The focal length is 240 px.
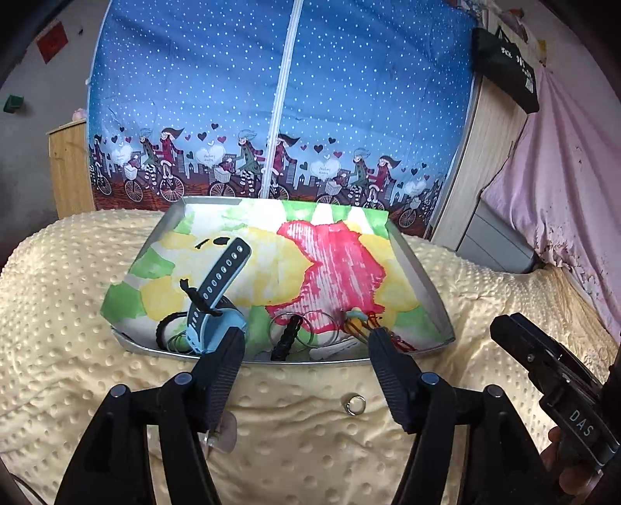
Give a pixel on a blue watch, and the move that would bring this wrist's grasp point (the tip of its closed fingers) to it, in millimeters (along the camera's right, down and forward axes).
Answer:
(212, 330), offset (-82, 17, 61)

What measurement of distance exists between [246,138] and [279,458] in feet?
2.570

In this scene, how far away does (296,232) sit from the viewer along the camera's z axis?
1.172ft

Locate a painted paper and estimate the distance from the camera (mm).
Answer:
(334, 256), 338 mm

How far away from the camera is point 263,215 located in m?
0.358

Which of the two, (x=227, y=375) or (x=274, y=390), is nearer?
(x=227, y=375)

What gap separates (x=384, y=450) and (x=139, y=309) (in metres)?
0.266

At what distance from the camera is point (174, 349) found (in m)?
0.187

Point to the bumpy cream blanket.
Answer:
(70, 330)

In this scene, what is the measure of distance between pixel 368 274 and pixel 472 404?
0.885 feet

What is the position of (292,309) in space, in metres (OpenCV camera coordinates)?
(-0.016, 0.041, 0.254)

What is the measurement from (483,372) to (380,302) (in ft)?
0.557

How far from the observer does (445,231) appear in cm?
109.0

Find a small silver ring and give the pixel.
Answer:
[355, 404]

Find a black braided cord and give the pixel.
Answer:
(285, 338)

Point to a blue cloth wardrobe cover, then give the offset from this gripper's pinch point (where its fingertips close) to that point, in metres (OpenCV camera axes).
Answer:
(233, 97), offset (-0.228, -0.573, 0.444)

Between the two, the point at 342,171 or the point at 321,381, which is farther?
the point at 342,171

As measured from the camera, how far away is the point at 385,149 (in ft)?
2.377

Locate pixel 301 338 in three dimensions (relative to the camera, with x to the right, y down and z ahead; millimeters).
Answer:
(-5, 67, 229)

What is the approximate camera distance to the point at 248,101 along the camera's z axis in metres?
0.590

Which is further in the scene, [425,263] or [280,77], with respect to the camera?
[280,77]

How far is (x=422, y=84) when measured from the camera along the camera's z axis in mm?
580

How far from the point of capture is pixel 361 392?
0.203 meters
